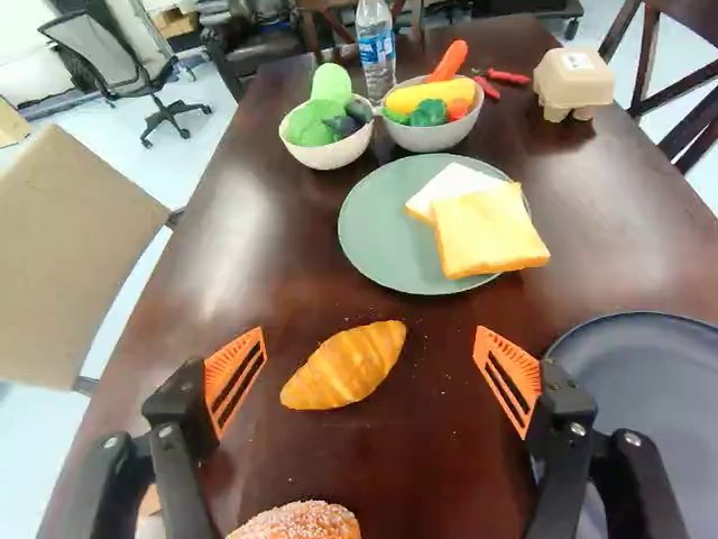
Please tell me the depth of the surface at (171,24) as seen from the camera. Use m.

2.483

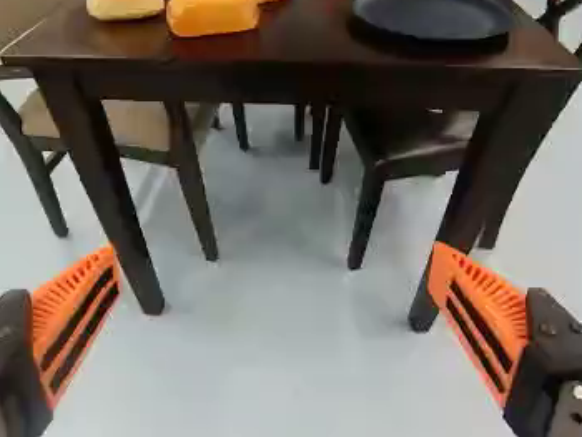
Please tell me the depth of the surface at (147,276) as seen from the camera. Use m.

0.908

